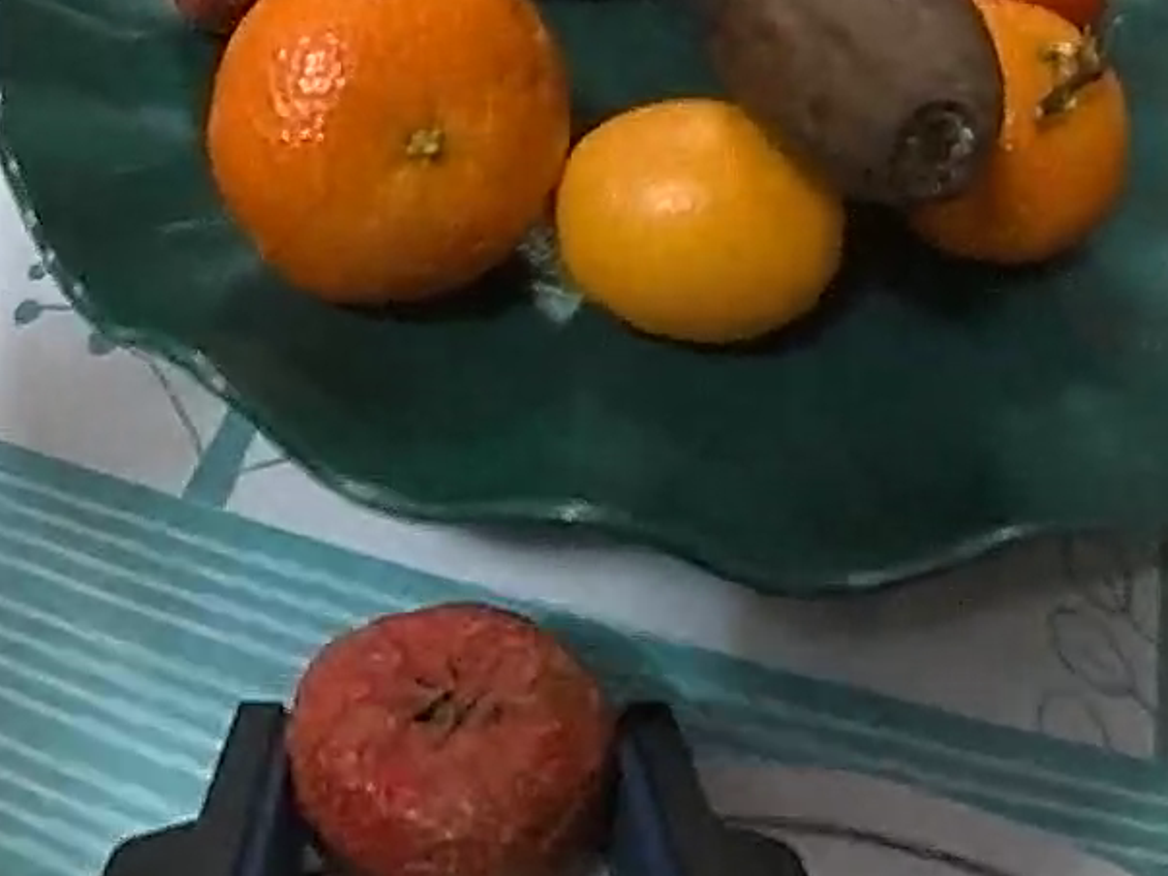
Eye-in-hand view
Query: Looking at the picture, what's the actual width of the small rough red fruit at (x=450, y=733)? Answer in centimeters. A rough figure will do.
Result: ~3 cm
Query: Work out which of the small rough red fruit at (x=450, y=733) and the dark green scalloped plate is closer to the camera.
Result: the small rough red fruit
